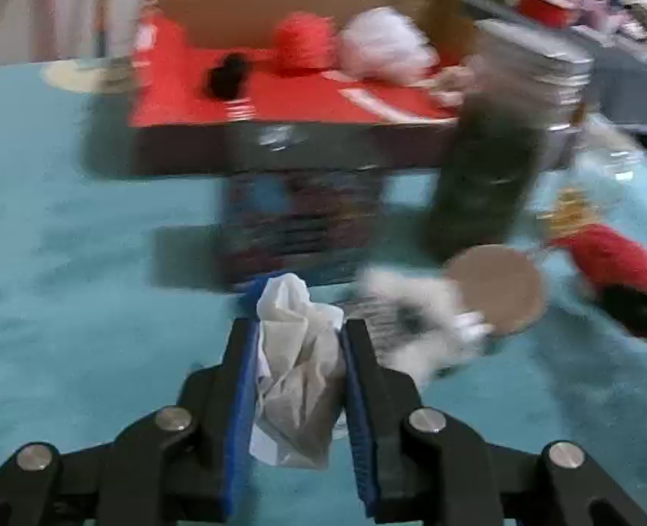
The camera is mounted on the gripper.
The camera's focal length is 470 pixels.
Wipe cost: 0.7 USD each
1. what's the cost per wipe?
Each wipe costs 0.7 USD.
2. camera to the white cloth @ 297,372 distance pls
Measure in inches.
About 4.7 inches
3. i need the depth for the point at 235,63
Measure in inches.
About 13.3 inches
4. What's farther from the viewpoint: the point at 224,485 or the point at 524,184?
The point at 524,184
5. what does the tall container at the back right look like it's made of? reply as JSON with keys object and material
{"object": "tall container", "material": "clear glass or plastic"}
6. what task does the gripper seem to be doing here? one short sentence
It seems to be picking up or moving a crumpled white cloth or tissue.
7. I'm trying to tell which is farther from the camera, the point at 388,213 or the point at 329,296.
The point at 388,213
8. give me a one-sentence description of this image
A black two-jaw gripper with blue pads holds a crumpled white item over a blue-green surface, with a jar, a red open box and assorted small objects blurred behind it.
